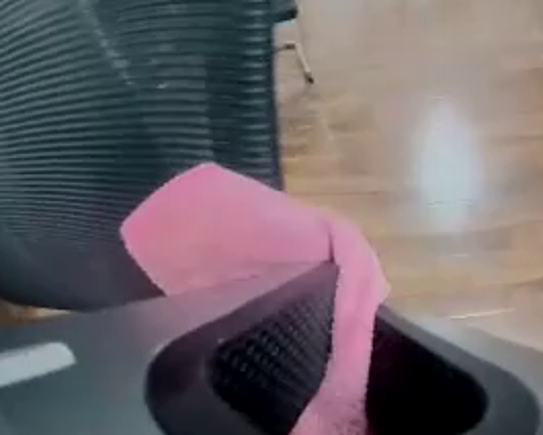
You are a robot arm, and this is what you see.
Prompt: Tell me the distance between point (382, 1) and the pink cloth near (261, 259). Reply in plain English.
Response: Straight-line distance, point (382, 1) to the pink cloth near (261, 259): 216.9 centimetres.

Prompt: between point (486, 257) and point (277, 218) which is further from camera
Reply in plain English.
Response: Between point (486, 257) and point (277, 218), the more distant from the lens is point (486, 257).

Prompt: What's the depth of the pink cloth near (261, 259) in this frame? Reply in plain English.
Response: The camera's distance to the pink cloth near (261, 259) comes out to 12.5 centimetres.

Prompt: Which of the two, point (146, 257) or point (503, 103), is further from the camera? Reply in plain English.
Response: Given point (146, 257) and point (503, 103), the farther one from the lens is point (503, 103).

